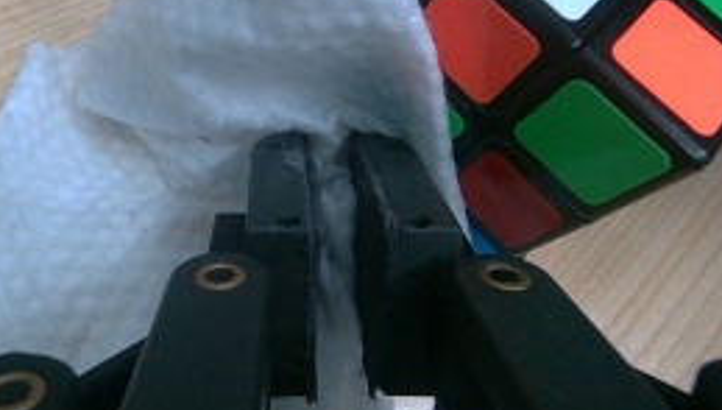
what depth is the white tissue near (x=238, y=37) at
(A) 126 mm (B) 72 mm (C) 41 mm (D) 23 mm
B
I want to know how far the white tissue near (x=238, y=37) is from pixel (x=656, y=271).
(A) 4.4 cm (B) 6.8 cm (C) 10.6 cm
C
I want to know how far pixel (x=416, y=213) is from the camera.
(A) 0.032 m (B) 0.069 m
B
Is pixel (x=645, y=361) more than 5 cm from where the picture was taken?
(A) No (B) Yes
B
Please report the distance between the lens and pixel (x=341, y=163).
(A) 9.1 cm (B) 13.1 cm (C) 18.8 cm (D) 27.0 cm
A
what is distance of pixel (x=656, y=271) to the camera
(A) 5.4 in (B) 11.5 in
A
